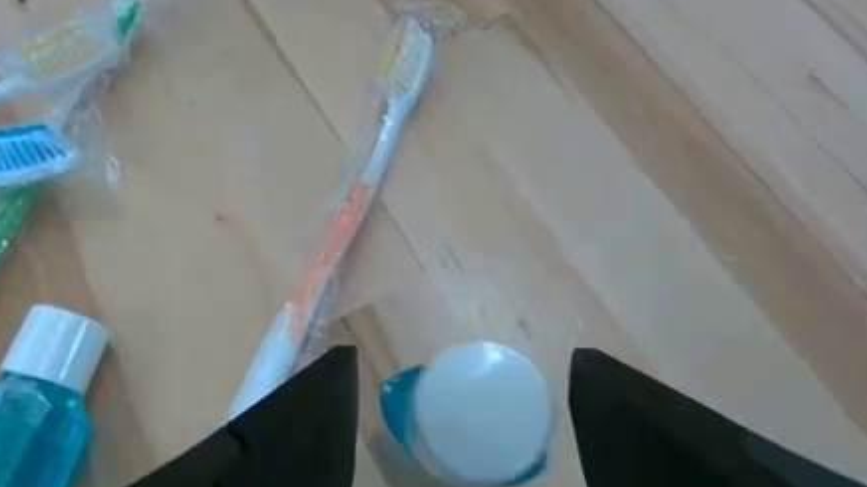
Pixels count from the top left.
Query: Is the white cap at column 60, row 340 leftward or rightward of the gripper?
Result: Looks like left.
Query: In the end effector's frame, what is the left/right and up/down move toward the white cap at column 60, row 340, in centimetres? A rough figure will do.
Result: It's 11 cm to the left and 3 cm down.
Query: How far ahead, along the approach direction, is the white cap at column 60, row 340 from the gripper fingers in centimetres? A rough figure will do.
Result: Close to 6 cm.
